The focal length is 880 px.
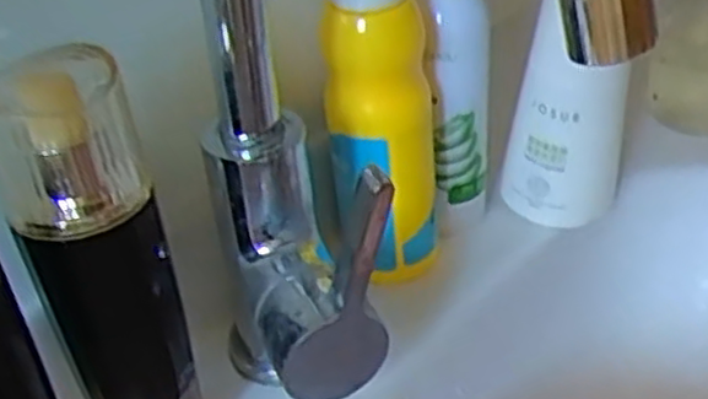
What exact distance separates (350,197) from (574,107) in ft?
0.394

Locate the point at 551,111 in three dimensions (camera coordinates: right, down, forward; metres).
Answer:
(0.099, -0.044, 0.437)

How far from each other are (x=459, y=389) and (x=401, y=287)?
0.058 m

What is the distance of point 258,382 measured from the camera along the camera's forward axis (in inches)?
15.54

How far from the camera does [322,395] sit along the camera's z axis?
1.105 feet

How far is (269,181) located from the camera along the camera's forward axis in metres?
0.339

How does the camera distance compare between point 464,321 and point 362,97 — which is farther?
point 464,321

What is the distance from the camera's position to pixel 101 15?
37.5 cm

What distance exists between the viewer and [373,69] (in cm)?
37.8

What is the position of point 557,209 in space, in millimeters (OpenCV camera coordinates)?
(109, 5, 463)

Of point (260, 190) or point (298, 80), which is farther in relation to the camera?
point (298, 80)

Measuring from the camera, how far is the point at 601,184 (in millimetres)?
461

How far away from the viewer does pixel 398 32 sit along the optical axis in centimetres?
37.8

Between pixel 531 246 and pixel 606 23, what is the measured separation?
0.854ft

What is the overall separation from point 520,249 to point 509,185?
0.040 metres

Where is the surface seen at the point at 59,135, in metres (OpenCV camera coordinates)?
(-0.086, -0.019, 0.267)

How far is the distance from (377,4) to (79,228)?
0.515ft

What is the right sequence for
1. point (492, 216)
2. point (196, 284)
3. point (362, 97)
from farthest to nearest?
1. point (492, 216)
2. point (196, 284)
3. point (362, 97)

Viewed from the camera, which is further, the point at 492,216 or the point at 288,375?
the point at 492,216

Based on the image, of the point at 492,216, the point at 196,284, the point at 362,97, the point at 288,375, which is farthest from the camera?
the point at 492,216

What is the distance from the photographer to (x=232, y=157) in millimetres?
332

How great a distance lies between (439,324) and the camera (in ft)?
1.363

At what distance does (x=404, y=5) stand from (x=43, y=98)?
164 millimetres
